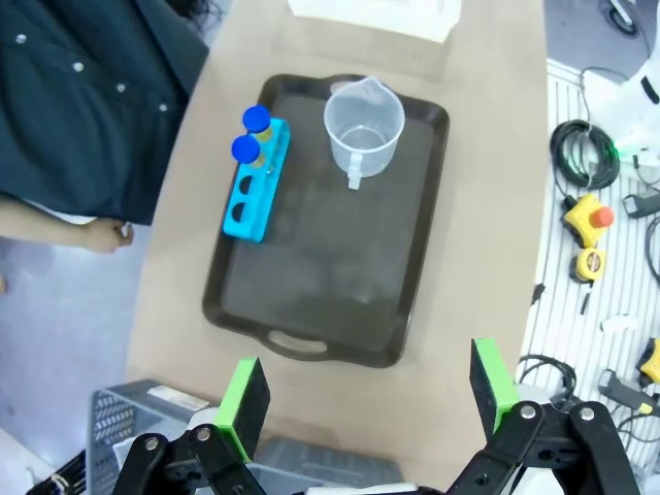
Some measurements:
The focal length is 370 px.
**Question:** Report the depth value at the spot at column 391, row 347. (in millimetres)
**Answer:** 503 millimetres

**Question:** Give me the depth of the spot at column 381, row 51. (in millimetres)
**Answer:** 557 millimetres

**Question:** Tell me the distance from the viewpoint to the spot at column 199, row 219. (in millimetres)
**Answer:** 547 millimetres

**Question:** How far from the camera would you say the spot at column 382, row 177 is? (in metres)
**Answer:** 0.533 metres

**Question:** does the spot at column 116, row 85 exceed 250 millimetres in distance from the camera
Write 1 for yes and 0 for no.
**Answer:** 1

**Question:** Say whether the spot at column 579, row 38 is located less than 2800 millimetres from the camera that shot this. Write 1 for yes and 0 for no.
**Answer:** 1

